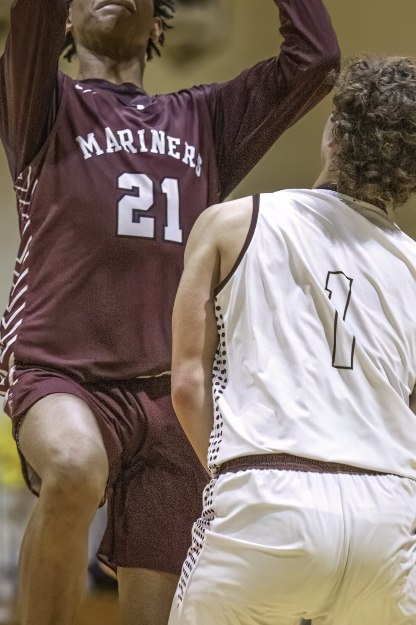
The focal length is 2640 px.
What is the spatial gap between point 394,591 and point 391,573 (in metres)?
0.04

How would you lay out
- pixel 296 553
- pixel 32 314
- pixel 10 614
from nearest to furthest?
pixel 296 553 < pixel 32 314 < pixel 10 614

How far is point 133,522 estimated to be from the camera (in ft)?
21.9

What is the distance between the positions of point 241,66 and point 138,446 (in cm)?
2174

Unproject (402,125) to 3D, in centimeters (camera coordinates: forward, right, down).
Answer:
(562, 41, -40)

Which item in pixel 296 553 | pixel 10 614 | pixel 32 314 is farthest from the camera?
pixel 10 614

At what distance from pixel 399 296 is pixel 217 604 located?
0.85 meters

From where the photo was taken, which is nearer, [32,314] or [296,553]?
[296,553]

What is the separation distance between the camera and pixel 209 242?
17.9ft

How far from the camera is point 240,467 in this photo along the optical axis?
5.24 meters

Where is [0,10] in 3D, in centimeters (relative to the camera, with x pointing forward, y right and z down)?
(2696, -212, -307)

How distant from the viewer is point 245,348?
5359 millimetres

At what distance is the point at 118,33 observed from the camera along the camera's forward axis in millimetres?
7130

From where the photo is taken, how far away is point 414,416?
5.54m

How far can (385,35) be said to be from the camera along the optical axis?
28.3 meters

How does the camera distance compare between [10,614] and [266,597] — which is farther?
[10,614]

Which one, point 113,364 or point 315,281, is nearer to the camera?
point 315,281

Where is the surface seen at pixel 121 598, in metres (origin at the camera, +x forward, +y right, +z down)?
(6.69, -0.22, 0.72)

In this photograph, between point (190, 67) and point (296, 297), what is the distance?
2331cm

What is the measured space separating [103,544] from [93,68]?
135 cm

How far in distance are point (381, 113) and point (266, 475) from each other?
900 mm

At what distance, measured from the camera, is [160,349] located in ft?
21.9

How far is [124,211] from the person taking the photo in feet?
21.9
